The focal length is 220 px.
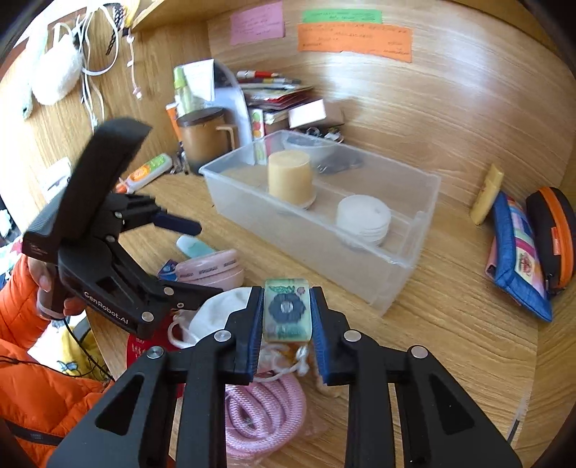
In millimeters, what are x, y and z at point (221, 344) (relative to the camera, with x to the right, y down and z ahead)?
(-23, 38, 71)

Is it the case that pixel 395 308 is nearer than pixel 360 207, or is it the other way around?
pixel 395 308

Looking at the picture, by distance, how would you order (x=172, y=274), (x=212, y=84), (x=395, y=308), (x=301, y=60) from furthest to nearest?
(x=301, y=60) > (x=212, y=84) > (x=172, y=274) > (x=395, y=308)

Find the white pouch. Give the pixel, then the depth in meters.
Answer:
(220, 313), 0.135 meters

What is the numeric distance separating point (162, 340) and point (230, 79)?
36.0 cm

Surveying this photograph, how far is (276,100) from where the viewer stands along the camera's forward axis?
1.003 ft

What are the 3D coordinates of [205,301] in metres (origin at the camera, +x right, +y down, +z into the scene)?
(-0.055, 0.043, 0.144)

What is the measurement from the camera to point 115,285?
101 millimetres

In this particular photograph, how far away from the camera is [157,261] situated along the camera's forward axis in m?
0.250

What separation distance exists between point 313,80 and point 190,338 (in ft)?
1.433

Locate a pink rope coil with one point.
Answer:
[259, 414]

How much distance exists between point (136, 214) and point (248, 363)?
171 mm

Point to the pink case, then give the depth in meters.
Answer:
[212,270], 0.172 meters

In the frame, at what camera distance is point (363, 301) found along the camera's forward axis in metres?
0.201

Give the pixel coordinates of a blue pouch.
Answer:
[515,263]

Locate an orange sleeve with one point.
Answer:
(40, 389)

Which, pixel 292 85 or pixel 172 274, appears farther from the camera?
pixel 292 85

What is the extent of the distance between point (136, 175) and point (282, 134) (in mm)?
316

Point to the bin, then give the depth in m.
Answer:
(324, 230), 0.173 m

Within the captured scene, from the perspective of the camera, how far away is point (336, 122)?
34.4cm

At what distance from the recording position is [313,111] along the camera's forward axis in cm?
31.4

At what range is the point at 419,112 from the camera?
264 millimetres

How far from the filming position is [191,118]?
322mm
